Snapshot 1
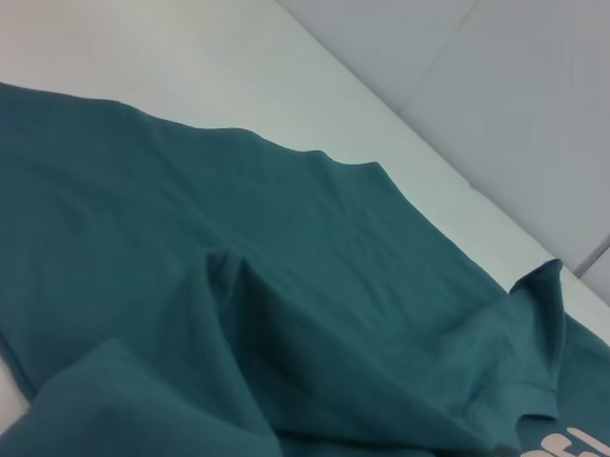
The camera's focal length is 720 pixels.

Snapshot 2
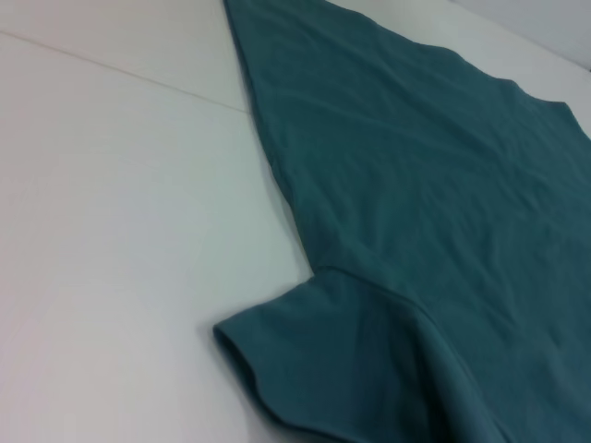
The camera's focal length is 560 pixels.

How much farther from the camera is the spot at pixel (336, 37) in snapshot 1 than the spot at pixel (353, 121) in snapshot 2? 82.2cm
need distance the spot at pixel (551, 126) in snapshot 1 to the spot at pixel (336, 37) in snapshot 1 roughly 43.1cm
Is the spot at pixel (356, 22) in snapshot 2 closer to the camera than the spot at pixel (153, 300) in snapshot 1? no
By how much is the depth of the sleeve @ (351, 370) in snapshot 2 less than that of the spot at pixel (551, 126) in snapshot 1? 75.7cm
